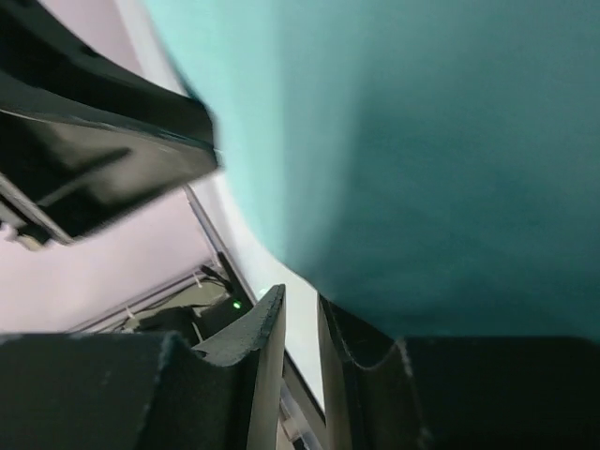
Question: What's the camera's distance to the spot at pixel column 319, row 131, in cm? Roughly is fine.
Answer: 10

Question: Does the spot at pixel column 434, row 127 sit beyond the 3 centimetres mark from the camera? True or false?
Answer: True.

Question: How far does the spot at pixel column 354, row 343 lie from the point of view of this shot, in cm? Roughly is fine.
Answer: 8

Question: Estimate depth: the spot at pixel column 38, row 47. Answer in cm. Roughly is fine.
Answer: 16

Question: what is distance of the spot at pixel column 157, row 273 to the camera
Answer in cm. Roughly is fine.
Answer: 78

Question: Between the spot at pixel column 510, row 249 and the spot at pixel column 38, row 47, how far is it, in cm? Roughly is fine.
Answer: 19

